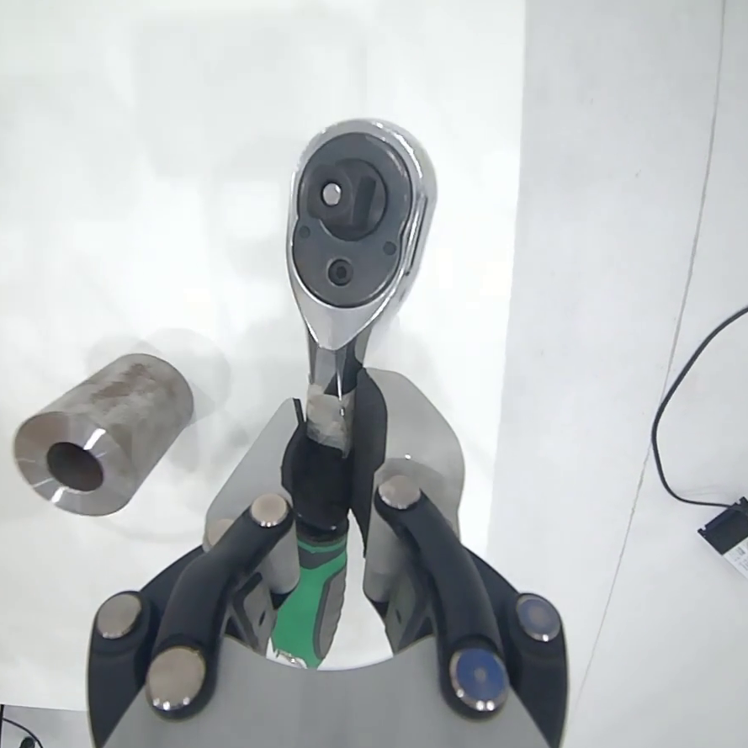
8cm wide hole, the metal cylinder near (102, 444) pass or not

yep

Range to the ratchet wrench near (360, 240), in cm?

9cm

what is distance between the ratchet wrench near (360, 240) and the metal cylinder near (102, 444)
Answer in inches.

4in

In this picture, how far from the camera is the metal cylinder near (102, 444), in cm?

11cm

